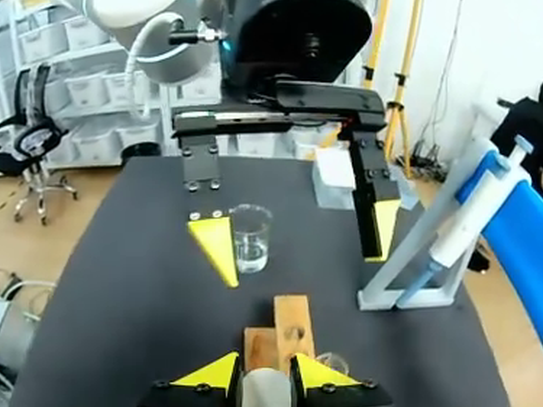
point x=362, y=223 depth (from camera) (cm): 18.7
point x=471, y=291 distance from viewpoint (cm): 140.8
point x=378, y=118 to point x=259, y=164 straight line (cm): 53.7
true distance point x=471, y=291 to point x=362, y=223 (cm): 168.9
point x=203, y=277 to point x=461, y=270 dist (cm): 37.9
